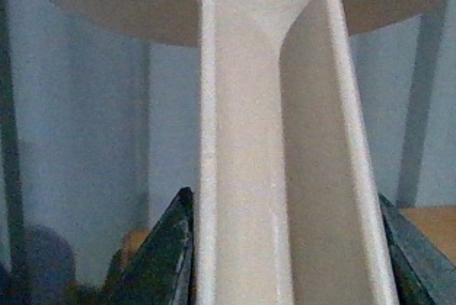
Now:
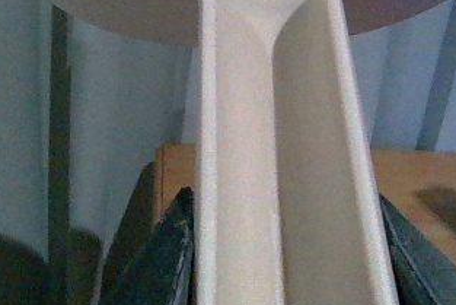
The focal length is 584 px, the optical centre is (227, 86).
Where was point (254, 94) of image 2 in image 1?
moved
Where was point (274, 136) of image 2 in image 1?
moved
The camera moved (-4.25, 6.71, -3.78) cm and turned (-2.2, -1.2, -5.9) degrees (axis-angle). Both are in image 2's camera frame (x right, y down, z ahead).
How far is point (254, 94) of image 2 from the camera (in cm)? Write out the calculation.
Match in image 1: it moved, so can't triangulate
Depth by eye ≈ 11.8 cm
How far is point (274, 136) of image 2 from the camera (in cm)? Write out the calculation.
Match in image 1: it moved, so can't triangulate
Depth by eye ≈ 11.6 cm
